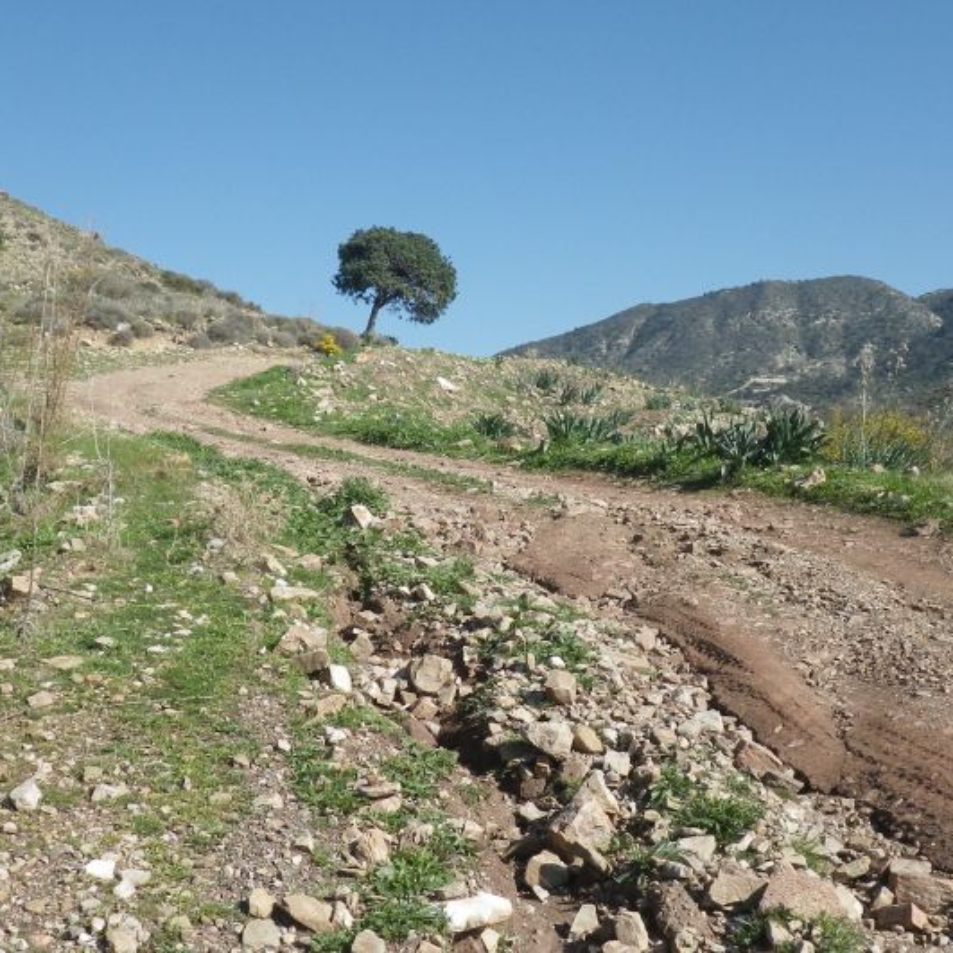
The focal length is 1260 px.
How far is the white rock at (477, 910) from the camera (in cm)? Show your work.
Endpoints: (445, 919), (512, 903)
Physical size ≈ 19.7 cm
Size in pixels = √((512 − 445)² + (919 − 903)²) = 69 px
Distance from the camera = focal length × physical size / size in pixels = 1260 × 19.7 / 69 = 359.7 cm
